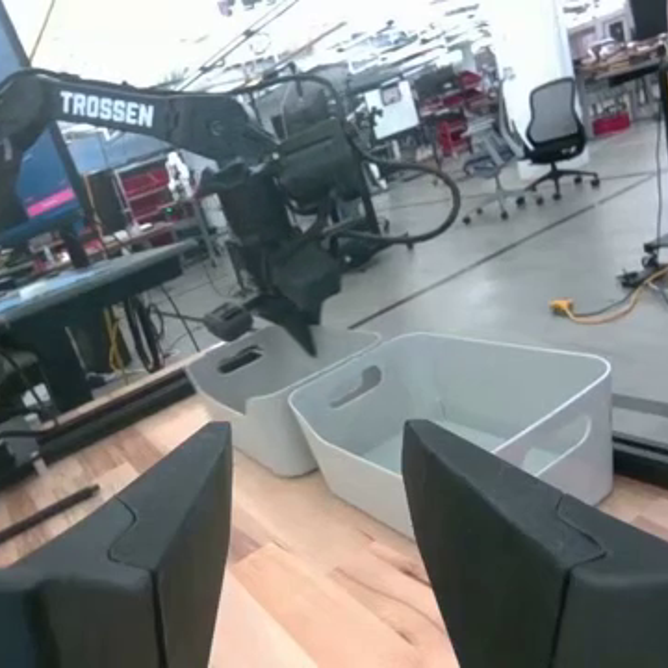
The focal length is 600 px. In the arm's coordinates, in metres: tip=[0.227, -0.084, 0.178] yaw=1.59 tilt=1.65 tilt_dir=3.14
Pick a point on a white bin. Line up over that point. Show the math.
White bin: pixel (520, 398)
Spot straight below the gripper: below the image
Gap right in the image ≈ 0.141 m
Gap up in the image ≈ 0.300 m
Image right, in the arm's axes = (cos(yaw), sin(yaw)) = (cos(1.59), sin(1.59)) = (-0.019, 1.000)
Image up, in the arm's axes = (-sin(yaw), cos(yaw)) = (-1.000, -0.019)
Move = gap right × image right + gap up × image up = 0.141 × (-0.019, 1.000) + 0.300 × (-1.000, -0.019) = (-0.303, 0.135) m
Goal = tip + move = (0.227, -0.084) + (-0.303, 0.135) = (-0.076, 0.051) m
Length of the move = √((-0.303)² + 0.135²) = 0.332 m
Lined up before moving (within 0.02 m)? 0.332 ≥ 0.02, so no
